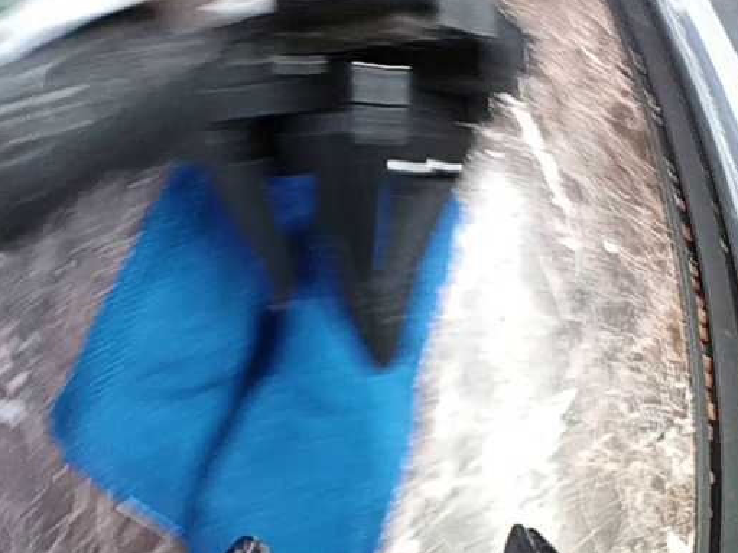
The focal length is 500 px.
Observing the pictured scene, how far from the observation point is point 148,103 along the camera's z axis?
0.066 m

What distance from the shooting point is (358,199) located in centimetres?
11.6

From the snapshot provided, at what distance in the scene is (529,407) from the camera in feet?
0.616

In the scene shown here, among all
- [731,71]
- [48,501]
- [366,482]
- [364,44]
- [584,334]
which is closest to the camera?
[364,44]

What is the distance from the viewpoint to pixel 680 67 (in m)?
0.274

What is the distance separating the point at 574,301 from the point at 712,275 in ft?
0.308

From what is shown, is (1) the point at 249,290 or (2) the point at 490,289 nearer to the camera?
(1) the point at 249,290

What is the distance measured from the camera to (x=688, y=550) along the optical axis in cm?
17.0

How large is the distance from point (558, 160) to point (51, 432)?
0.857ft

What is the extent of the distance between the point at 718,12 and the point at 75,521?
55.0 cm

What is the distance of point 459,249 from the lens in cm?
20.9

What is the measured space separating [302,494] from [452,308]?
0.337ft

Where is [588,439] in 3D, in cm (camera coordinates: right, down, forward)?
(9.2, 6.8, 18.5)

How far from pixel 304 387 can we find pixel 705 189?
251 mm

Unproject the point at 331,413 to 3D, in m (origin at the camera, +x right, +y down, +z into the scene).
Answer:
(-0.010, 0.037, 0.131)

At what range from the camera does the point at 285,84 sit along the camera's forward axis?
11.0 centimetres

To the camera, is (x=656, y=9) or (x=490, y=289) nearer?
(x=490, y=289)

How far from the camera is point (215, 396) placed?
168 millimetres

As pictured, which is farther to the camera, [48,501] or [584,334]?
[584,334]

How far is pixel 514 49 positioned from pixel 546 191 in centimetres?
12.1

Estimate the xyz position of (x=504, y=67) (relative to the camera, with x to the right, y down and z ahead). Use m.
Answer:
(0.034, -0.053, 0.115)

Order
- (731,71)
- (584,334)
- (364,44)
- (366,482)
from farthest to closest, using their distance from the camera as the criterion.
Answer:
(731,71)
(584,334)
(366,482)
(364,44)

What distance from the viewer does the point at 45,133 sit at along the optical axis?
53 millimetres
